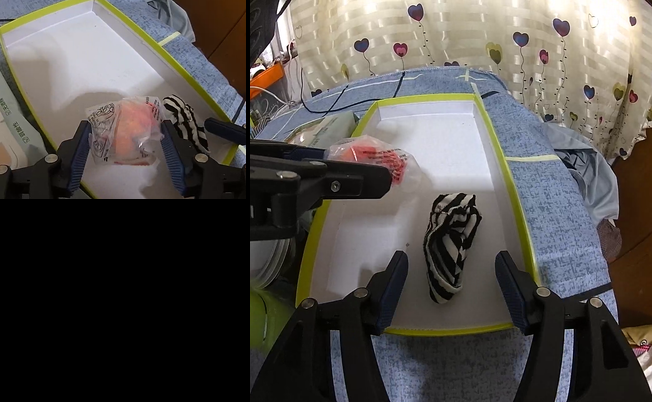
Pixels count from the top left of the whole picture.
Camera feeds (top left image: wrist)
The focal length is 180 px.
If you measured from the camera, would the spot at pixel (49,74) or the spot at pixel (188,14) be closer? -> the spot at pixel (49,74)
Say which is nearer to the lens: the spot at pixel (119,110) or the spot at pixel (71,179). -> the spot at pixel (71,179)
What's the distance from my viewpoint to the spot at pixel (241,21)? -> 0.631 m
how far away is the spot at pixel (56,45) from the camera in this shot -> 0.203 m
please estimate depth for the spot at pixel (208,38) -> 0.837 m
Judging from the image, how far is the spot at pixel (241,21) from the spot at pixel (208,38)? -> 0.230 m
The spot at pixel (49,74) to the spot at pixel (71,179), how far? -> 0.140 m
